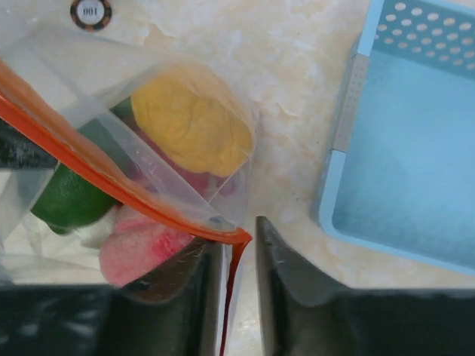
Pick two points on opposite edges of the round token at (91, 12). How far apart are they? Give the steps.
Real size: about 4.2 cm
Opposite edges: (69, 12), (111, 12)
Size in the image = 111 - 69 = 42 px
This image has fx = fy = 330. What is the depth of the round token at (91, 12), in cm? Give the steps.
Distance from the camera = focal length * real size / size in the image = 330 * 4.2 / 42 = 33.0 cm
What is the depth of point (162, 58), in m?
0.327
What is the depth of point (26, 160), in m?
0.113
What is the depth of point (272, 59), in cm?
33.6
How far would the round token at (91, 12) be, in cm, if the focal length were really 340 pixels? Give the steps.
Distance from the camera = focal length * real size / size in the image = 340 * 4.2 / 42 = 34.0 cm
